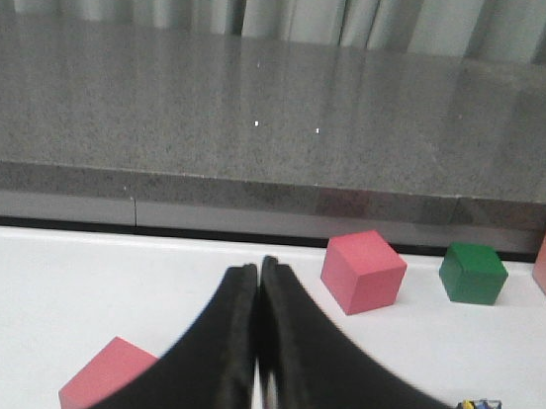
Input: For this image, determine the depth of point (x=170, y=273).
Output: 54.9 centimetres
Input: Which sits closer to the camera, point (x=324, y=35) or point (x=322, y=272), in this frame?
Output: point (x=322, y=272)
Input: Depth of point (x=59, y=296) from the viewer?
Output: 50.2 centimetres
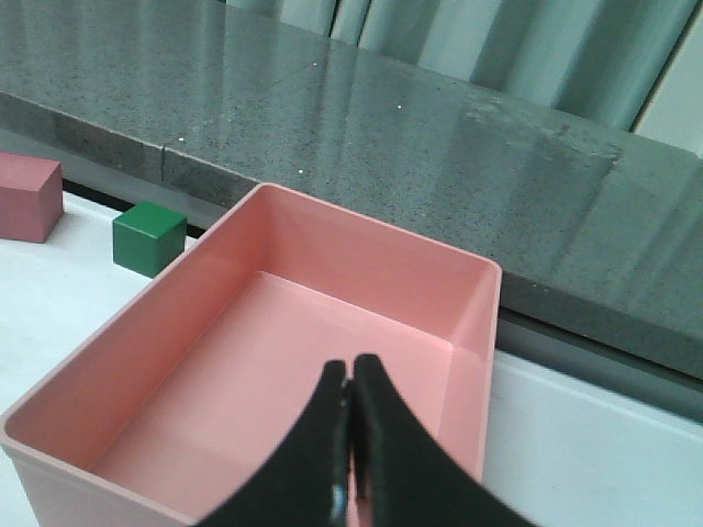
Input: For this image, determine the depth of point (x=154, y=299).
Output: 37.1 centimetres
Input: Which sits closer to the camera, point (x=350, y=434) or point (x=453, y=82), in this frame?
Output: point (x=350, y=434)
Input: Depth of point (x=132, y=42) from the viewer?
Output: 77.3 centimetres
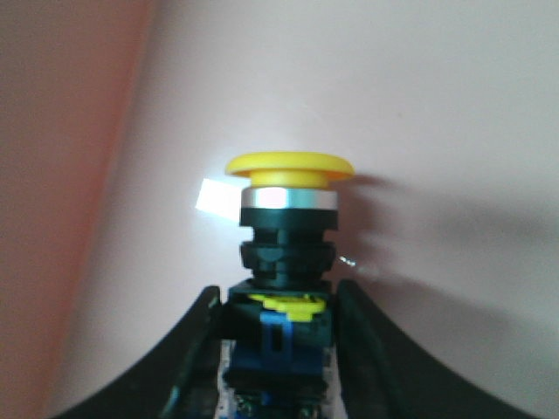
Input: For this image, determine the depth of point (x=249, y=90).
Output: 16.6 centimetres
Input: Which sits closer to the camera, point (x=373, y=147) or point (x=386, y=334), in this frame?
Output: point (x=386, y=334)
Input: Depth of point (x=195, y=161) from the viewer?
Output: 16.8 centimetres
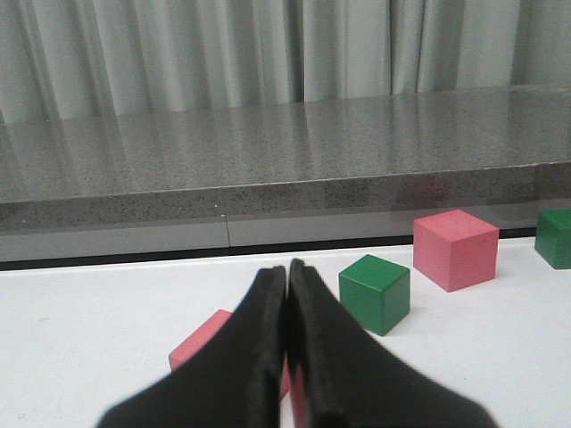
Input: For this image, determine the depth of point (x=130, y=265).
Output: 57.6 centimetres
Input: Which sits closer to the camera, point (x=371, y=168) or point (x=202, y=78), in this frame?
Output: point (x=371, y=168)
Input: Depth of point (x=427, y=308) from the viewer?
Output: 43.7 centimetres
